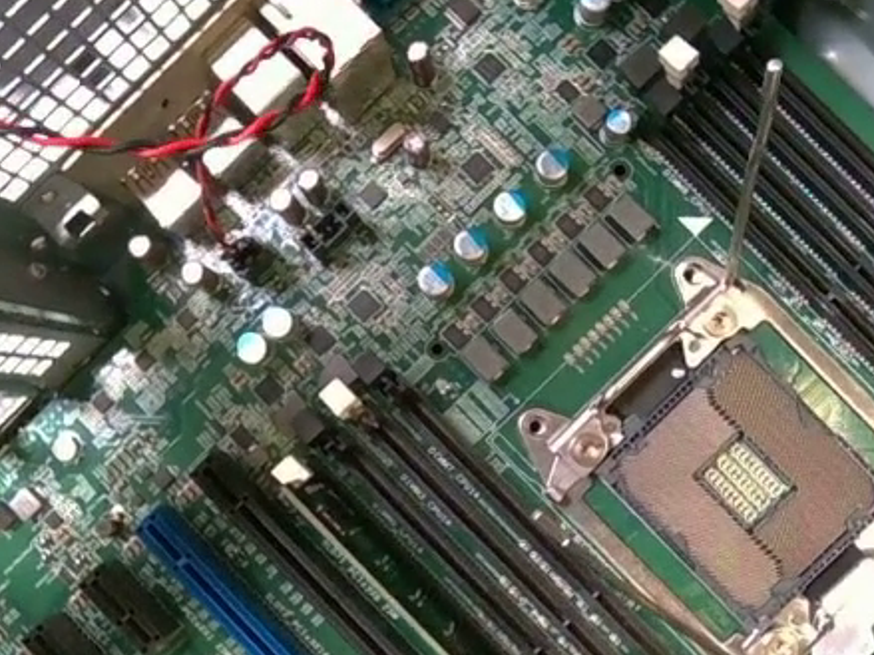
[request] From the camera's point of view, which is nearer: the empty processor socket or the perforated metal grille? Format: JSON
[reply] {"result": "perforated metal grille"}
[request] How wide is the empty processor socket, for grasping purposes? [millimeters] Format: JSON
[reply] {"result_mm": 58}
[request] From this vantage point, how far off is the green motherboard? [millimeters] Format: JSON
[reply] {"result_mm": 205}
